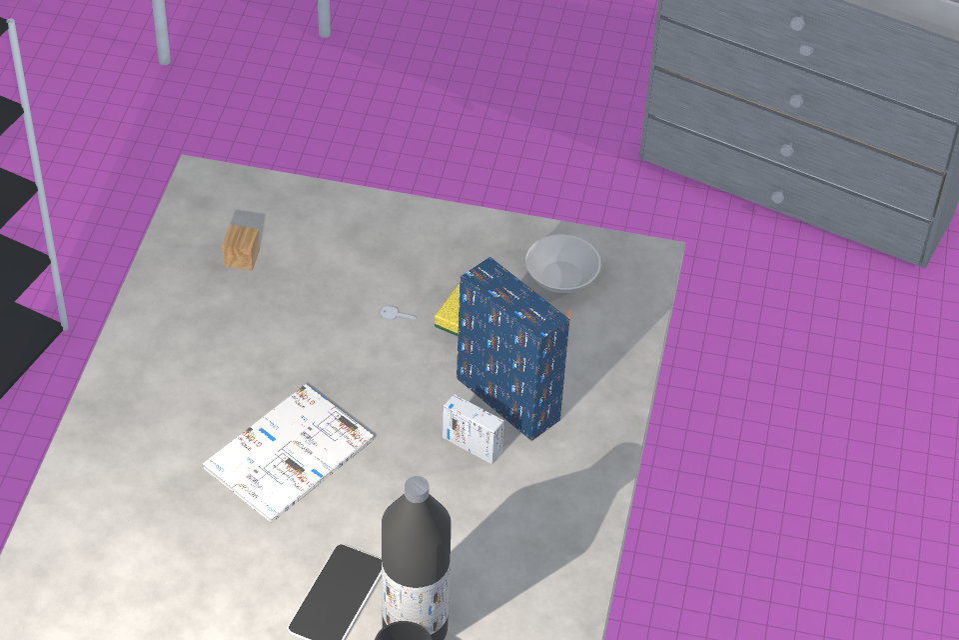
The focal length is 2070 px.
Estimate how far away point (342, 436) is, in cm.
297.6
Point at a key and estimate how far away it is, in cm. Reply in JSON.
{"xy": [394, 313], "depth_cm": 314.7}
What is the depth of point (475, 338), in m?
2.963
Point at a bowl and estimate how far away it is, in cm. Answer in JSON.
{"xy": [562, 263], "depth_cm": 322.6}
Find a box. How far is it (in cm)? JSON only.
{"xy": [511, 348], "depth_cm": 289.7}
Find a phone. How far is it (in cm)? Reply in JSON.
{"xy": [337, 595], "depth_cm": 279.7}
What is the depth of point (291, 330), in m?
3.122
